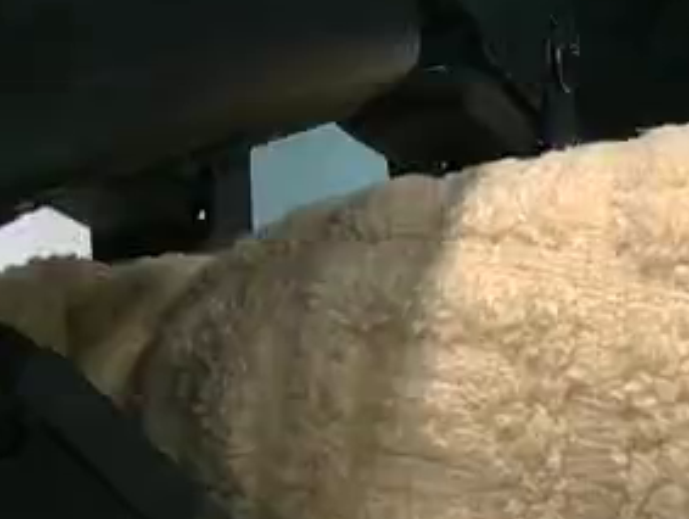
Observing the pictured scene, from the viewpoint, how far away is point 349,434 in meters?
0.097

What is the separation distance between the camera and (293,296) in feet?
0.340

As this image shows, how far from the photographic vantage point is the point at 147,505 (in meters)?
0.090

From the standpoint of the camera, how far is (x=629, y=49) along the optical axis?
0.729 meters
